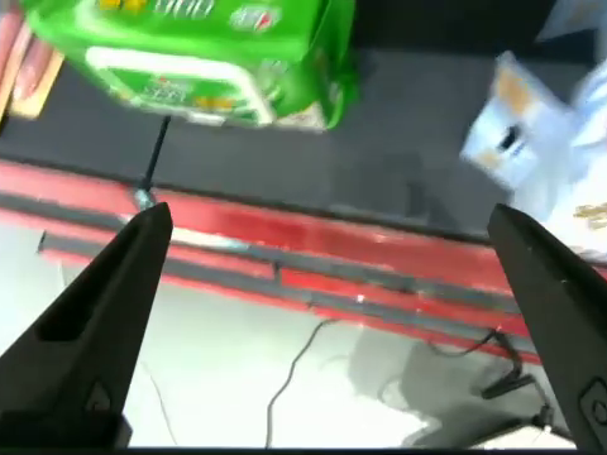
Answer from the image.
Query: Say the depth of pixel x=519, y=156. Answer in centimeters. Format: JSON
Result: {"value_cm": 22.8}
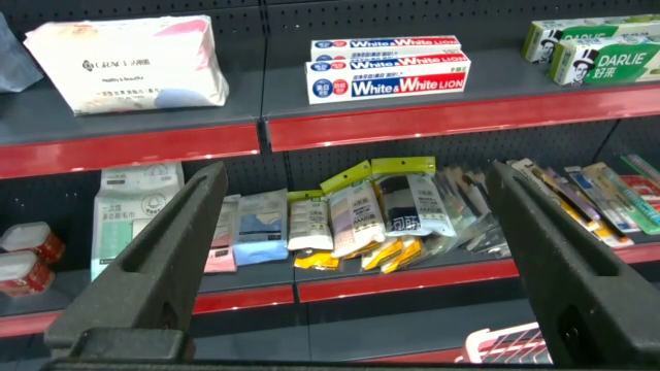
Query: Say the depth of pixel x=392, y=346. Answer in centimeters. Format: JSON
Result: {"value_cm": 100.6}
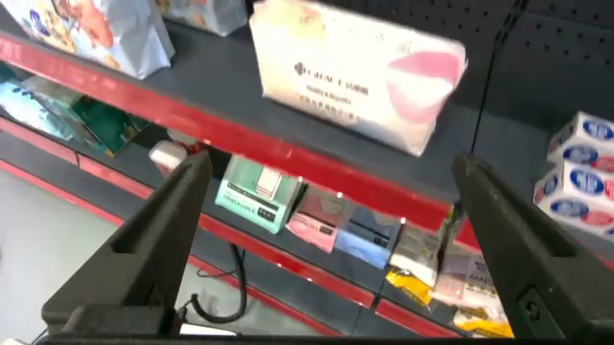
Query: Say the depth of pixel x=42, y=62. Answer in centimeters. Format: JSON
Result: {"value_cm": 46.6}
